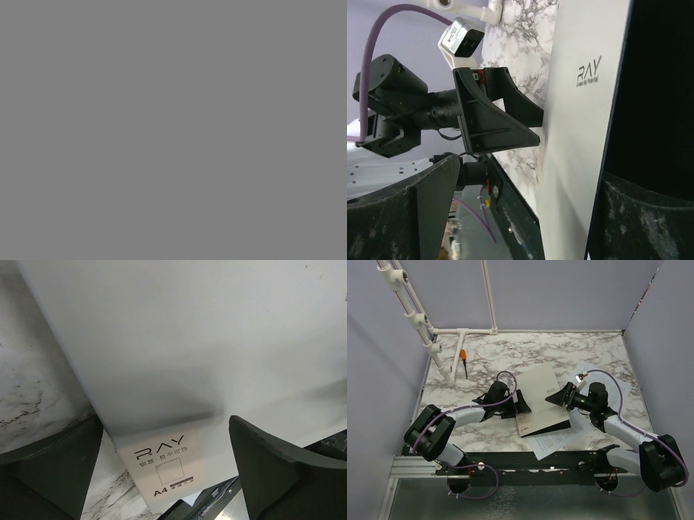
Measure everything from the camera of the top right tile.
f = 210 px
Looking at this photo, is the point at 350,73 or the point at 634,188 farther from where the picture was taken?
A) the point at 350,73
B) the point at 634,188
A
Looking at this photo, is the point at 392,81 or the point at 445,87 farther from where the picture was taken?
A) the point at 445,87
B) the point at 392,81
A
Looking at this photo, is the point at 674,195 or the point at 609,204 farther from where the picture was taken?
A) the point at 609,204
B) the point at 674,195
B
Estimate the distance from the camera to the point at 374,62.
A) 8.5 centimeters
B) 46.0 centimeters
C) 15.0 centimeters
D) 26.3 centimeters
D
Could you tell me how far apart the point at 634,188 and the point at 445,87 really are?
A) 35.9 centimeters
B) 74.9 centimeters
B
